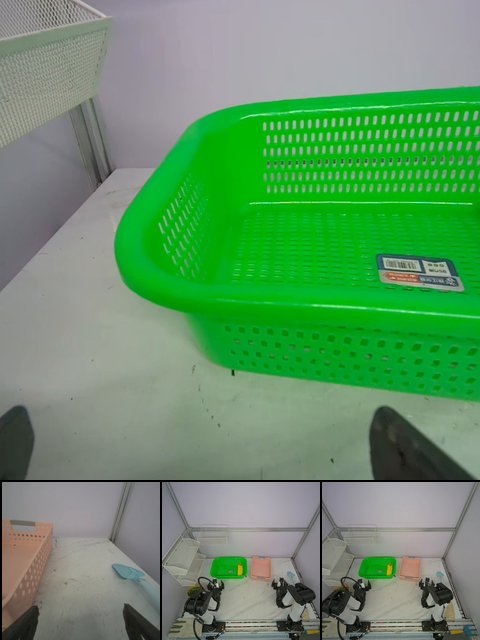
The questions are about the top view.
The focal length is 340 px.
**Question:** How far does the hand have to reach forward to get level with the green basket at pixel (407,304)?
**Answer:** 3.8 cm

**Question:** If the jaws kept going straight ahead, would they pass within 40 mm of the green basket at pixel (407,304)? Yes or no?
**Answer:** no

